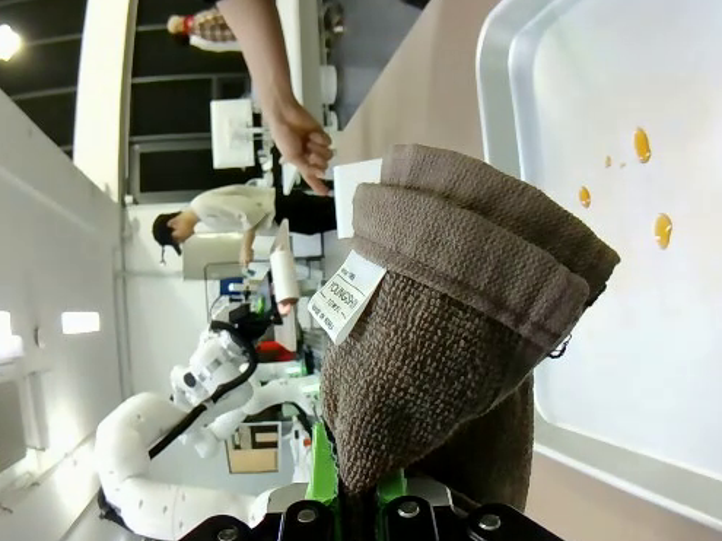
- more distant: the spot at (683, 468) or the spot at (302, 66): the spot at (302, 66)
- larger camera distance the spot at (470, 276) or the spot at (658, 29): the spot at (658, 29)
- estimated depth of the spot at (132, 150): 5.61 metres
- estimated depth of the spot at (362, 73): 3.64 metres
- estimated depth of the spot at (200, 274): 5.69 metres
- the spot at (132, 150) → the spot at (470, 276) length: 6.25 metres
